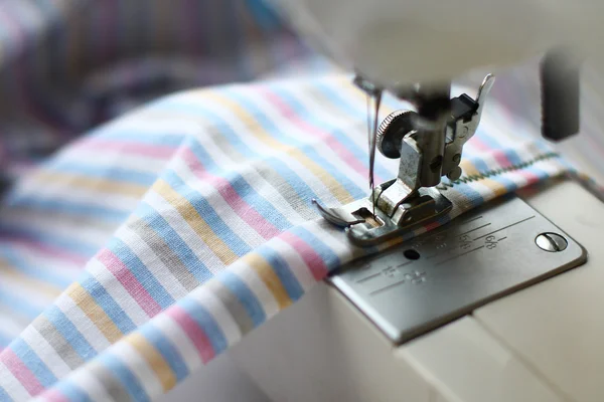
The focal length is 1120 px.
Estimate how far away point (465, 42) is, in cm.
19.5
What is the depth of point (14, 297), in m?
0.306
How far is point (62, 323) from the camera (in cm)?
24.3
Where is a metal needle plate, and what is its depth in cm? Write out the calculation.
Location: (455, 268)
Endpoints: (352, 303), (566, 234)
Apparent span = sqrt((566 - 352)^2 + (303 - 234)^2) = 225 px
Physical span: about 4.8 cm
Distance from the camera = focal length * physical span / apparent span = 1120 * 4.8 / 225 = 23.9 cm
